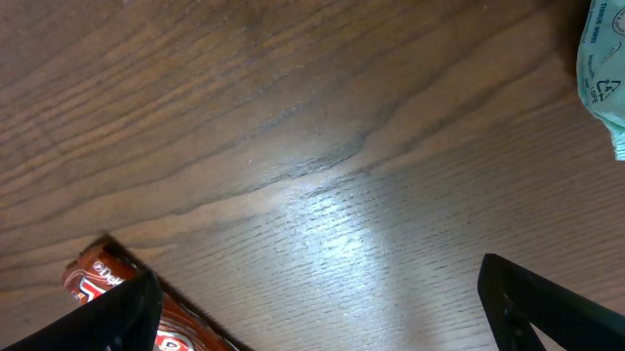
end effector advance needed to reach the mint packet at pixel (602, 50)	3 inches.
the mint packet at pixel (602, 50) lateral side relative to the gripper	Right.
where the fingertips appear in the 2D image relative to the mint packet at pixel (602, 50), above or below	Below.
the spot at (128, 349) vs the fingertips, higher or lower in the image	Lower.
